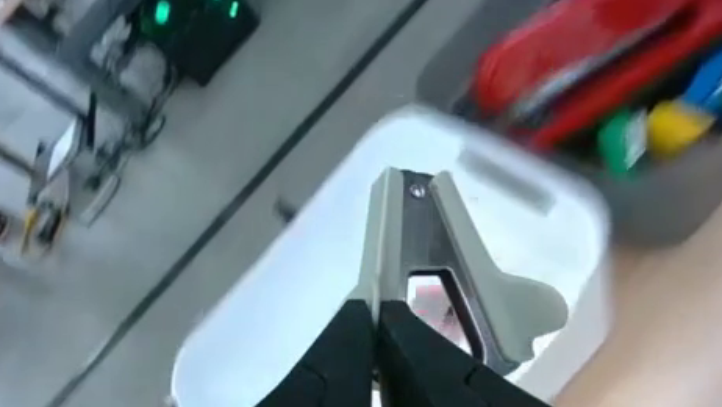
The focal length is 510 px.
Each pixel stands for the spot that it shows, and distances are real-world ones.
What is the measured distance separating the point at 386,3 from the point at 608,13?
1948 mm

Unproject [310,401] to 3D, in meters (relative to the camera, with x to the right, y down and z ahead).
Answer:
(-0.006, 0.025, 0.061)

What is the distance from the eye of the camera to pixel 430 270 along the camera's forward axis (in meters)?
0.121

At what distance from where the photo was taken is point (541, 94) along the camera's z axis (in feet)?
0.907

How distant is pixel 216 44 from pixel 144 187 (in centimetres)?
79.7

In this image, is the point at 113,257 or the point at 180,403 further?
the point at 113,257

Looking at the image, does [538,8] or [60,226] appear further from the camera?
[60,226]

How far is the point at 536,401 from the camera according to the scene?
0.212ft

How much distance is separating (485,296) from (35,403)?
2488 millimetres

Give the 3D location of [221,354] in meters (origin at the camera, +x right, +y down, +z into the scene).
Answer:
(-0.077, 0.083, 0.271)

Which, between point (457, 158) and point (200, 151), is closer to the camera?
point (457, 158)

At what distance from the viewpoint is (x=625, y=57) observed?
0.269 m

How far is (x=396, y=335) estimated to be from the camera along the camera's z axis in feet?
0.283

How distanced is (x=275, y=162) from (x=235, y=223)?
11.06 inches

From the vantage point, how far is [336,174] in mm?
274

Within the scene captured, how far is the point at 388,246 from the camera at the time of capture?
11.5 cm

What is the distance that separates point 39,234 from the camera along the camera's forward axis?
284.3 cm

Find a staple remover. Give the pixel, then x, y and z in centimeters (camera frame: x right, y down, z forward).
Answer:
(441,266), at (1.9, 1.5, 12.1)
